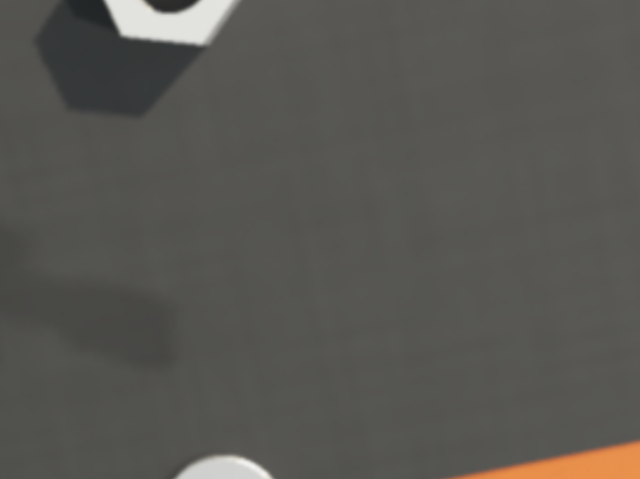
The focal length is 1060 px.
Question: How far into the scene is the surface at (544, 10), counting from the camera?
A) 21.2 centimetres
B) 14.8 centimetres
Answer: A

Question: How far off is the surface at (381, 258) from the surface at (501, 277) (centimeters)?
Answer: 2.5 centimetres

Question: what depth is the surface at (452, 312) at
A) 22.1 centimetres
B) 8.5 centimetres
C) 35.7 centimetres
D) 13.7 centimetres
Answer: A

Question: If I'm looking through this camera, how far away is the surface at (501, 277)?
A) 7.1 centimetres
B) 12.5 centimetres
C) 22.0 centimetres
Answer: C

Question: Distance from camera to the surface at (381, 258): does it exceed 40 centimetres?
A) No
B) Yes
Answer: A

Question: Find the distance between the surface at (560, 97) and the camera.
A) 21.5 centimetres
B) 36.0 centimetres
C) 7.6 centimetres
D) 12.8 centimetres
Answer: A

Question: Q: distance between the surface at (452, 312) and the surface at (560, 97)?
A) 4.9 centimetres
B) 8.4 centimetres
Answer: A

